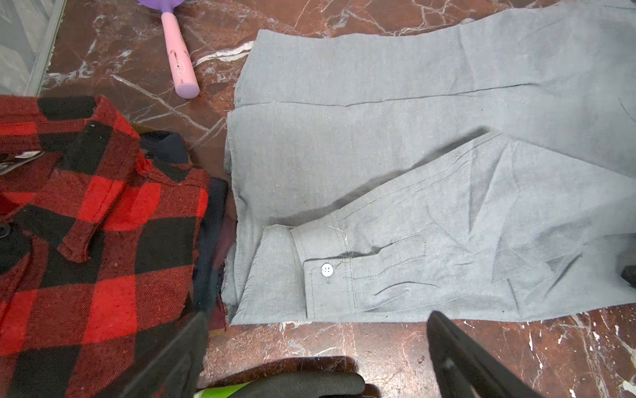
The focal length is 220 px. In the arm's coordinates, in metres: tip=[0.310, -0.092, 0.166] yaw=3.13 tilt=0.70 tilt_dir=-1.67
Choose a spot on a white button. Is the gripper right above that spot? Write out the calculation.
White button: at (327, 269)
Spot straight below the gripper: (305, 285)
Gap right in the picture: about 0.023 m
Gap up in the picture: about 0.014 m
Picture right, in the arm's axes = (cos(yaw), sin(yaw)) = (cos(3.13), sin(3.13)) = (-1.000, 0.012)
Picture up, in the arm's axes = (-sin(yaw), cos(yaw)) = (-0.012, -1.000)
Move = gap right * picture right + gap up * picture up = 0.023 * (-1.000, 0.012) + 0.014 * (-0.012, -1.000) = (-0.023, -0.014) m
New position = tip + move = (0.310, -0.092) + (-0.023, -0.014) = (0.287, -0.106) m
Distance to move = sqrt((-0.023)^2 + (-0.014)^2) = 0.027 m
Lined up (within 0.02 m)? 0.027 >= 0.02, so no
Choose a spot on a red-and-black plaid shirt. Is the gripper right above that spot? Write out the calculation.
Red-and-black plaid shirt: at (86, 241)
Spot straight below the gripper: (305, 285)
Gap right in the picture: about -0.165 m
Gap up in the picture: about 0.038 m
Picture right, in the arm's axes = (cos(yaw), sin(yaw)) = (cos(3.13), sin(3.13)) = (-1.000, 0.012)
Picture up, in the arm's axes = (-sin(yaw), cos(yaw)) = (-0.012, -1.000)
Move = gap right * picture right + gap up * picture up = -0.165 * (-1.000, 0.012) + 0.038 * (-0.012, -1.000) = (0.165, -0.040) m
New position = tip + move = (0.310, -0.092) + (0.165, -0.040) = (0.475, -0.132) m
Distance to move = sqrt(0.165^2 + (-0.040)^2) = 0.170 m
Lined up (within 0.02 m)? 0.170 >= 0.02, so no
